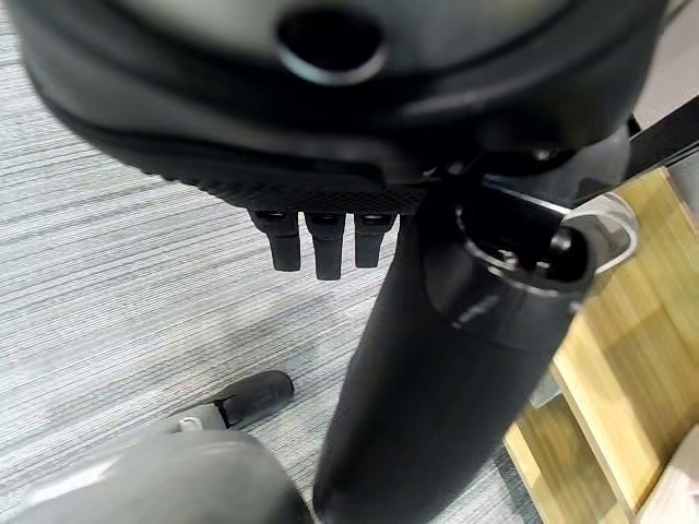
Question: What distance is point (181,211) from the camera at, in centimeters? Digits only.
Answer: 52.7

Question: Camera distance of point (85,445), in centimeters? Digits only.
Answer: 44.9

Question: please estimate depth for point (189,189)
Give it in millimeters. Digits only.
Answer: 533

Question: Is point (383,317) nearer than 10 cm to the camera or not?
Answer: Yep

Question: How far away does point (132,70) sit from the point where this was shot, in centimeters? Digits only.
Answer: 4.5

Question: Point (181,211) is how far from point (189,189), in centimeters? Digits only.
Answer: 3.8

